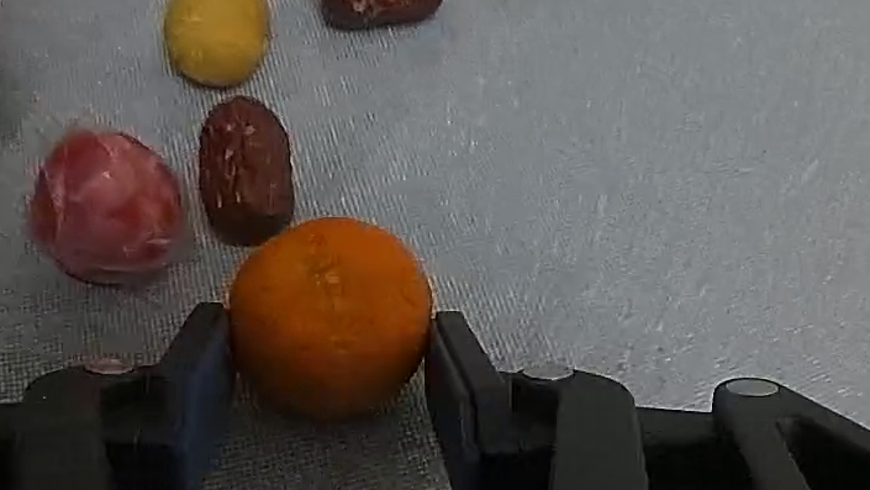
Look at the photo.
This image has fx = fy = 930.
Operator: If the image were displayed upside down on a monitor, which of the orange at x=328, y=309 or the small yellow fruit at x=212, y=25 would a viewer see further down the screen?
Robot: the small yellow fruit
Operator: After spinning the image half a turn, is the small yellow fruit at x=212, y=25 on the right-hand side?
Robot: yes
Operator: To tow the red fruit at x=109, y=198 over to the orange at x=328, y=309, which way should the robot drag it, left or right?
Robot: right
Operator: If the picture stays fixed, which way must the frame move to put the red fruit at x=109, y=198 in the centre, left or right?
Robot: left
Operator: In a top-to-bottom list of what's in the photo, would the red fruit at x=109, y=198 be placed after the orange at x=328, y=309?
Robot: no
